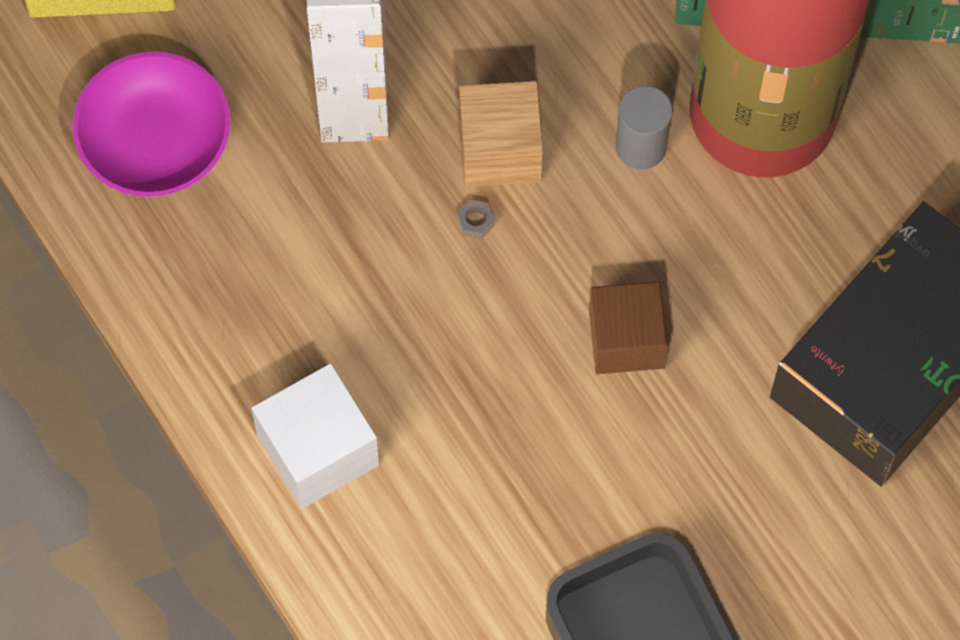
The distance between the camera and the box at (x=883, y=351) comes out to 1.81 meters.
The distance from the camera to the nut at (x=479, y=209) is 1.89 meters.
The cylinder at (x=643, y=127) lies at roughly 1.86 meters from the camera.
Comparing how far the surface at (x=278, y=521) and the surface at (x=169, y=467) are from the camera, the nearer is the surface at (x=278, y=521).
